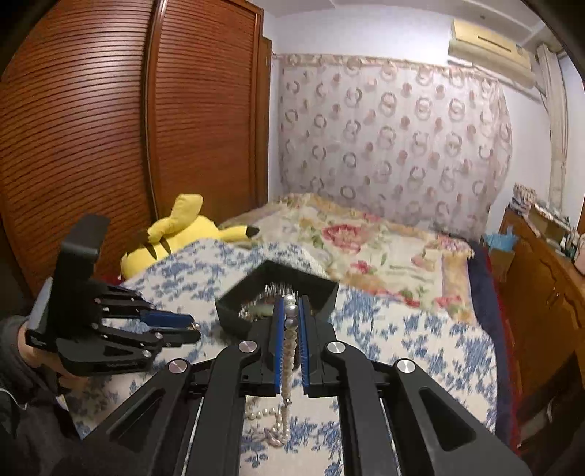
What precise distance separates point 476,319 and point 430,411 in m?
0.912

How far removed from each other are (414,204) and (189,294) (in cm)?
203.3

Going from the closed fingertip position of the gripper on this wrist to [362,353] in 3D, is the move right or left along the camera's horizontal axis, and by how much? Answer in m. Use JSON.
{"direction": "right", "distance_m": 0.025}

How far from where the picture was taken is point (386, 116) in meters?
1.623

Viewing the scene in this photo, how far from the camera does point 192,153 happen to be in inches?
37.27

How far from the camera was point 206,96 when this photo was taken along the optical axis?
2.872ft

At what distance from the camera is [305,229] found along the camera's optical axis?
4.024 ft

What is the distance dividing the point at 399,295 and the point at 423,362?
1.847 ft

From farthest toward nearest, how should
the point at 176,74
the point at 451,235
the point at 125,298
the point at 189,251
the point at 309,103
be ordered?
1. the point at 309,103
2. the point at 451,235
3. the point at 176,74
4. the point at 189,251
5. the point at 125,298

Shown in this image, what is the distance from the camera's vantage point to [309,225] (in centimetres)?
127.2

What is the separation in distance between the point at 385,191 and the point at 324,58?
4.756ft

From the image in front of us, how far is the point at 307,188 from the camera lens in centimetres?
230.8

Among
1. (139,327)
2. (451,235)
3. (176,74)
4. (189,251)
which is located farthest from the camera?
(451,235)

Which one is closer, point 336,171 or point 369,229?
point 369,229

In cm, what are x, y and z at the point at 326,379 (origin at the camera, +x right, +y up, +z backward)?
(1.2, -4.5, -6.8)

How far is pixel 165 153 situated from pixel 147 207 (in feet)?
0.837

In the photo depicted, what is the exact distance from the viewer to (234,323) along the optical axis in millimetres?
277

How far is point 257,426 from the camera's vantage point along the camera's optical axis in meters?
0.187

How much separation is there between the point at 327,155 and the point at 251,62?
121.9 centimetres

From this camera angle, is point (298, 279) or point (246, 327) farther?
point (298, 279)

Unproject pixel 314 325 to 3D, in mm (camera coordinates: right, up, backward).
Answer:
(10, -34, -94)

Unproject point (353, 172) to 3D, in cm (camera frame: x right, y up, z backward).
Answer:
(58.6, 71.0, -200.4)

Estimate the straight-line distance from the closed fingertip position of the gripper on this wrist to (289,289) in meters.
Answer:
0.241

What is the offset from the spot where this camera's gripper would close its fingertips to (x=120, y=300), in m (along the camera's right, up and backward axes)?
(-0.179, -0.019, -0.050)

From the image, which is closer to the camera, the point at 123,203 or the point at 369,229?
the point at 123,203

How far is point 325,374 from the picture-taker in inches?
2.74

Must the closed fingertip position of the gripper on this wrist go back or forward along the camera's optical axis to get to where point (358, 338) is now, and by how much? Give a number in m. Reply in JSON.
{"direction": "forward", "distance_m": 0.169}
